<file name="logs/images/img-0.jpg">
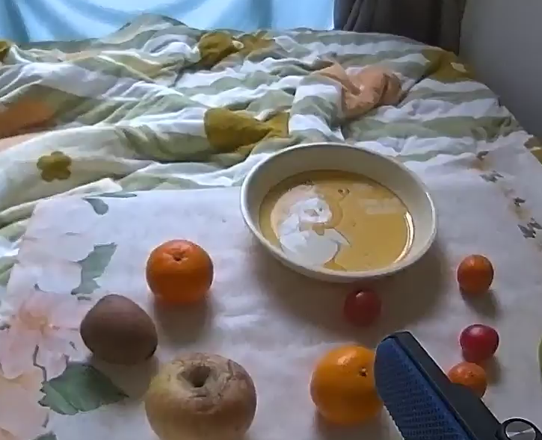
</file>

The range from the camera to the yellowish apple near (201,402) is 26.2 centimeters.
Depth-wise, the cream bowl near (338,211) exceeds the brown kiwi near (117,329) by 15.8 centimeters.
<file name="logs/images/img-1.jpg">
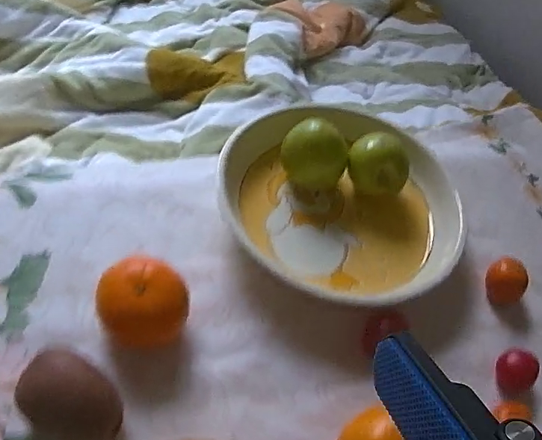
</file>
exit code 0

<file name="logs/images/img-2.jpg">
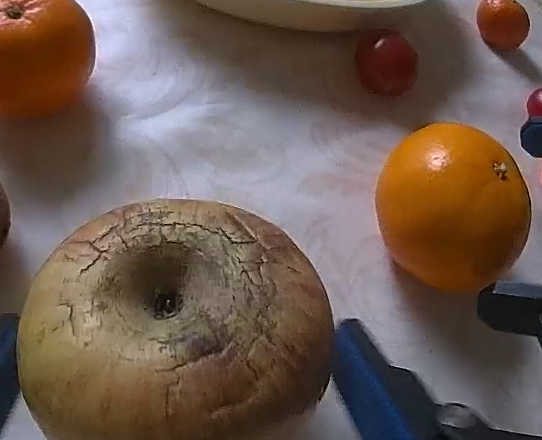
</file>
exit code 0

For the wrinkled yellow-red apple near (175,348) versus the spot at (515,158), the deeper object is the spot at (515,158).
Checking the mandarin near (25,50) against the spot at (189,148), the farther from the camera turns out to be the spot at (189,148).
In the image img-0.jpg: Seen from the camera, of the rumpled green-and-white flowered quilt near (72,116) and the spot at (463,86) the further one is the spot at (463,86).
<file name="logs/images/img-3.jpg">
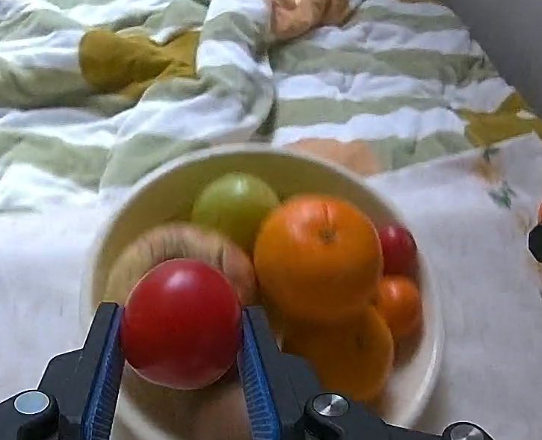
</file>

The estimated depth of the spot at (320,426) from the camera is 7.6 centimeters.
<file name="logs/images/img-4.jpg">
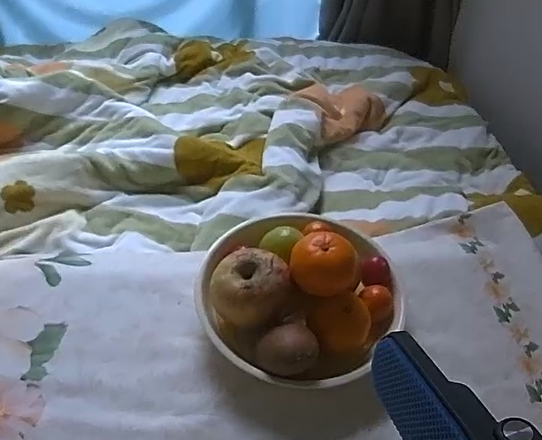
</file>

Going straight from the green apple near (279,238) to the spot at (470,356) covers 23.0 centimeters.
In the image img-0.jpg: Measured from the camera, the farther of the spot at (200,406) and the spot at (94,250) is the spot at (94,250).
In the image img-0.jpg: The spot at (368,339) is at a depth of 37.4 centimeters.
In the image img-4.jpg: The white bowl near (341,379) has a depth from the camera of 36.1 centimeters.
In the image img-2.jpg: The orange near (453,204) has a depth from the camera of 13.1 centimeters.
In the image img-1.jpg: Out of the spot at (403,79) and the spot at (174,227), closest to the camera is the spot at (174,227).
